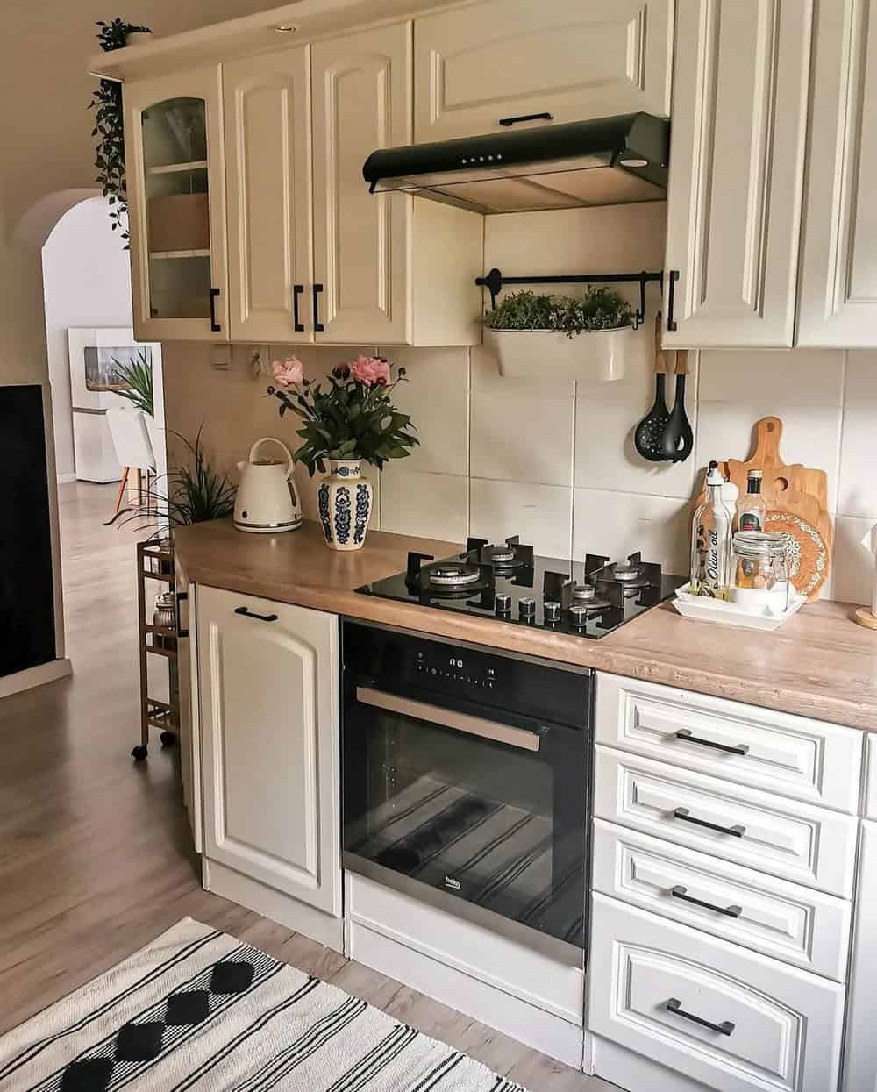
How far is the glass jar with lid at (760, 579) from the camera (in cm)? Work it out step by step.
Edge pixels: (760, 532), (760, 613)
Actual size: about 16.2 cm
Apparent size = 613 - 532 = 81 px
Focal length: about 1030 px
Distance from the camera = focal length * actual size / apparent size = 1030 * 16.2 / 81 = 206.0 cm
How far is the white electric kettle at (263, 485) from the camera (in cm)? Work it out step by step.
Edge pixels: (267, 437), (267, 533)
Actual size: about 27.3 cm
Apparent size = 533 - 437 = 96 px
Distance from the camera = focal length * actual size / apparent size = 1030 * 27.3 / 96 = 292.9 cm
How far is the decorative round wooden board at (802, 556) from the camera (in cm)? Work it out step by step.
Edge pixels: (772, 511), (814, 599)
Actual size: about 20.8 cm
Apparent size = sqrt((814 - 772)^2 + (599 - 511)^2) = 98 px
Distance from the camera = focal length * actual size / apparent size = 1030 * 20.8 / 98 = 218.6 cm
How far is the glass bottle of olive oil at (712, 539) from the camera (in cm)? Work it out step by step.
Edge pixels: (717, 462), (707, 597)
Actual size: about 27.8 cm
Apparent size = sqrt((717 - 707)^2 + (597 - 462)^2) = 135 px
Distance from the camera = focal length * actual size / apparent size = 1030 * 27.8 / 135 = 212.1 cm
